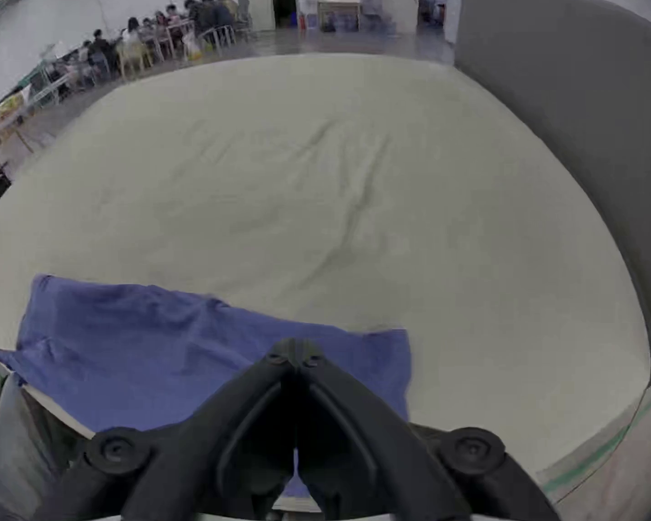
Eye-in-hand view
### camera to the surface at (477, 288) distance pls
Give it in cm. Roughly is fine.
30 centimeters

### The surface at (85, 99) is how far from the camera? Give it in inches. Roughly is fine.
113 inches

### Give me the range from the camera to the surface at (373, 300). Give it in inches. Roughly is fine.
12 inches

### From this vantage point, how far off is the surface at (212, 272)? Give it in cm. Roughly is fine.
31 centimeters

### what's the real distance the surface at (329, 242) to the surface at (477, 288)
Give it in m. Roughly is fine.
0.21 meters

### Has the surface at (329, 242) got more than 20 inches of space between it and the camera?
Nope

